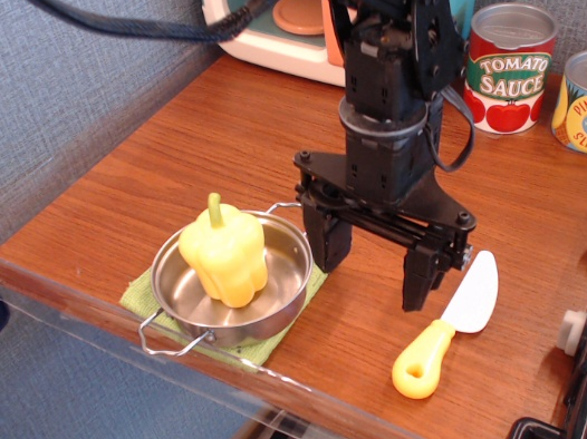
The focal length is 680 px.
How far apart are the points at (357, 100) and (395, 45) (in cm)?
3.2
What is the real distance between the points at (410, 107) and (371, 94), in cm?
1.9
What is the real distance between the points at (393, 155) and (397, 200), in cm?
2.8
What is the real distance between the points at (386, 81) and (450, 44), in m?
0.032
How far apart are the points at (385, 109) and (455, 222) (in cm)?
6.4
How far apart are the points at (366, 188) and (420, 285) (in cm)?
5.7
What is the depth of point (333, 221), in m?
0.366
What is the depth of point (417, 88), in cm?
29.0
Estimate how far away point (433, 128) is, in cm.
32.9
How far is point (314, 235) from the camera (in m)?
0.367
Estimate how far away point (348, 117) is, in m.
0.299
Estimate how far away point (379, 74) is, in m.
0.283
